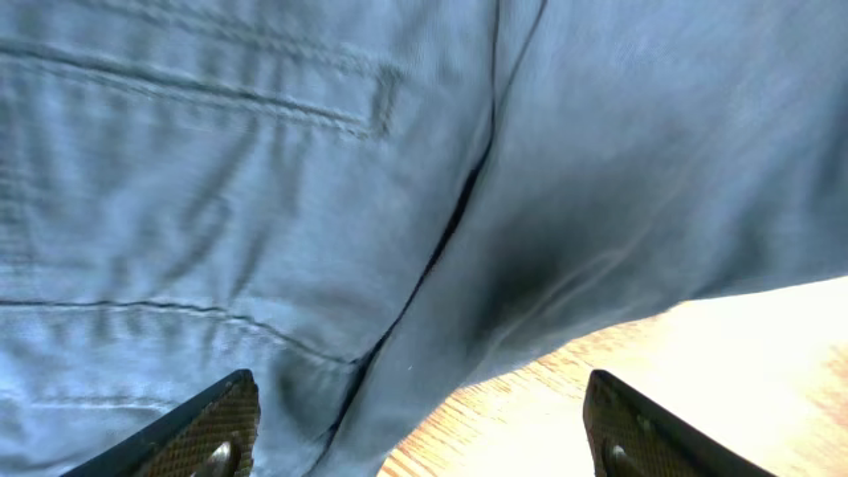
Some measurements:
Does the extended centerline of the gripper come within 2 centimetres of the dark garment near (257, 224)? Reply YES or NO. NO
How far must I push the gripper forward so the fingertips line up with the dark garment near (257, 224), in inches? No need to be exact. 1
